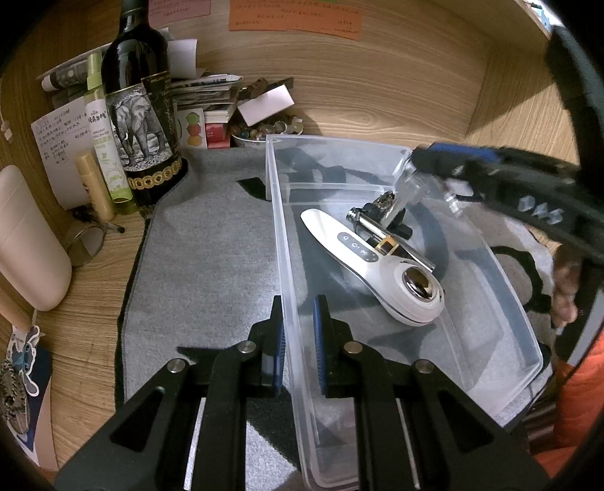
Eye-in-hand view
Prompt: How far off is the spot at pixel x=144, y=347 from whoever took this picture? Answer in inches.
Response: 5.3 inches.

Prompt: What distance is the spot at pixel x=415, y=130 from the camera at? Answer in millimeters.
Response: 407 millimeters.

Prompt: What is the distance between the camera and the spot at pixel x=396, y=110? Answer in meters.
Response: 0.371 meters.

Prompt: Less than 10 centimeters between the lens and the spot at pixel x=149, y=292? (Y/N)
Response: N.

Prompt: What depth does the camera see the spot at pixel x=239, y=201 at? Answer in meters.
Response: 0.246 meters.

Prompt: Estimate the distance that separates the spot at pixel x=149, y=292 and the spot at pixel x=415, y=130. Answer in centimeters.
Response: 52.4 centimeters.

